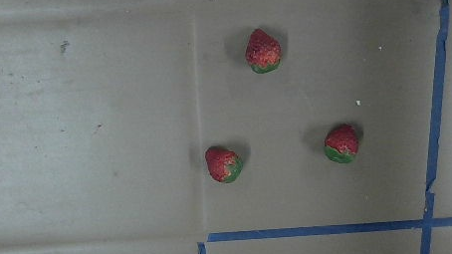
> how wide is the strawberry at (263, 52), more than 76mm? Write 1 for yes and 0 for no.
0
